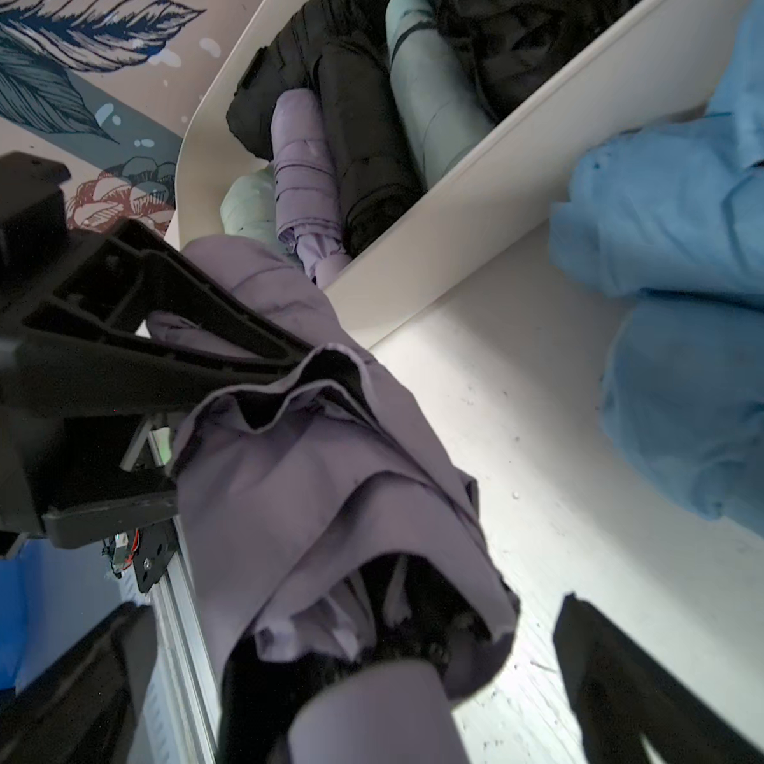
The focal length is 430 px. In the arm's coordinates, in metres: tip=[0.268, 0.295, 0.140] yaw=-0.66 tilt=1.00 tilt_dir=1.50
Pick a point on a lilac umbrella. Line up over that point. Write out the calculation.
Lilac umbrella: at (318, 476)
Spot straight below the gripper: (352, 621)
Gap right in the image ~ 0.005 m, ignoring height (the point only appears left of the landing spot because of the viewpoint)
Gap up in the image ~ 0.028 m
Image right, in the arm's axes = (cos(yaw), sin(yaw)) = (cos(-0.66), sin(-0.66)) = (0.790, -0.613)
Image up, in the arm's axes = (-sin(yaw), cos(yaw)) = (0.613, 0.790)
Move = gap right * image right + gap up * image up = 0.005 * (0.790, -0.613) + 0.028 * (0.613, 0.790) = (0.021, 0.019) m
Goal = tip + move = (0.268, 0.295) + (0.021, 0.019) = (0.289, 0.314) m
Length of the move = sqrt(0.021**2 + 0.019**2) = 0.028 m
Lined up to begin with (within 0.02 m)? 0.028 >= 0.02, so no
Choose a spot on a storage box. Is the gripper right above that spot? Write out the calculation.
Storage box: at (465, 218)
Spot straight below the gripper: (352, 621)
Gap right in the image ~ 0.000 m
Gap up in the image ~ 0.140 m
Image right, in the arm's axes = (cos(yaw), sin(yaw)) = (cos(-0.66), sin(-0.66)) = (0.790, -0.613)
Image up, in the arm's axes = (-sin(yaw), cos(yaw)) = (0.613, 0.790)
Move = gap right * image right + gap up * image up = 0.000 * (0.790, -0.613) + 0.140 * (0.613, 0.790) = (0.086, 0.111) m
Goal = tip + move = (0.268, 0.295) + (0.086, 0.111) = (0.354, 0.406) m
Length of the move = sqrt(0.086**2 + 0.111**2) = 0.140 m
Lined up (within 0.02 m)? 0.140 >= 0.02, so no
